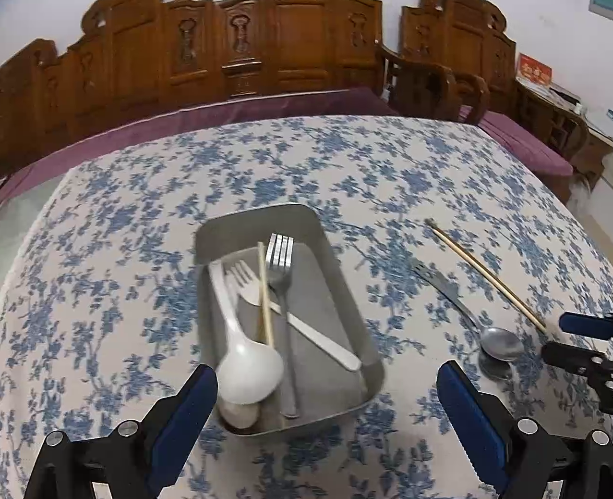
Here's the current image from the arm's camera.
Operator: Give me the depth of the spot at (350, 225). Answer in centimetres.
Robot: 36.2cm
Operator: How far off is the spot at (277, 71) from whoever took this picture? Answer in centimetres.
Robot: 107.1cm
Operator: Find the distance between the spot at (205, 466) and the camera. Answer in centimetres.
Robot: 17.4cm
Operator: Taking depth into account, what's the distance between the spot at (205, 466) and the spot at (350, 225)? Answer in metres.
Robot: 0.303m
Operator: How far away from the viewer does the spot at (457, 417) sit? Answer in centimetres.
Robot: 8.3cm
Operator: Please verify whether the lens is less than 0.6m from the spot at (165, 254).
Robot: yes
